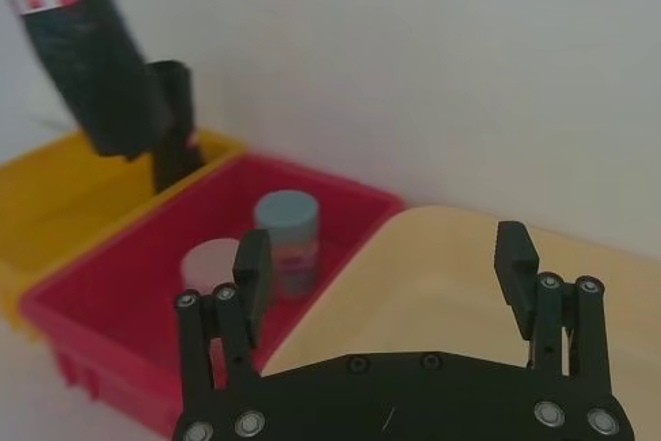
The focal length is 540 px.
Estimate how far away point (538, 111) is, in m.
0.388
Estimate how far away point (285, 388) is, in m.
0.110
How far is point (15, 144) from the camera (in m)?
0.672
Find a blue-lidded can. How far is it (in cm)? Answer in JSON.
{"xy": [288, 213], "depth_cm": 41.3}
